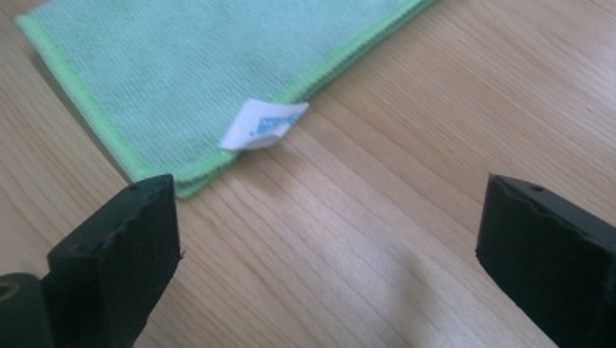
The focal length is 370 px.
Estimate depth: the cloth at [217, 46]. Tell me briefly.
In camera coordinates, the cloth at [217, 46] has a depth of 164 mm.
Which of point [500, 244] and point [379, 91] is at the greater distance from the camera? Tell me briefly.
Checking point [500, 244] against point [379, 91], the farther from the camera turns out to be point [379, 91].
How far into the scene is point [219, 177], counting from the camera? Tell me briefly.
The range from the camera to point [219, 177] is 144 mm.
What's the length of the vector from point [219, 177] to the cloth at [217, 46]? Tell me briefly.
The straight-line distance between point [219, 177] and the cloth at [217, 46] is 63 mm.
How much distance separates the camera from point [47, 229]? Tell me briefly.
In this image, the depth of point [47, 229] is roughly 132 mm.
please estimate depth for point [576, 142]
Tell me briefly.
Relative to the camera, point [576, 142] sits at a depth of 155 mm.
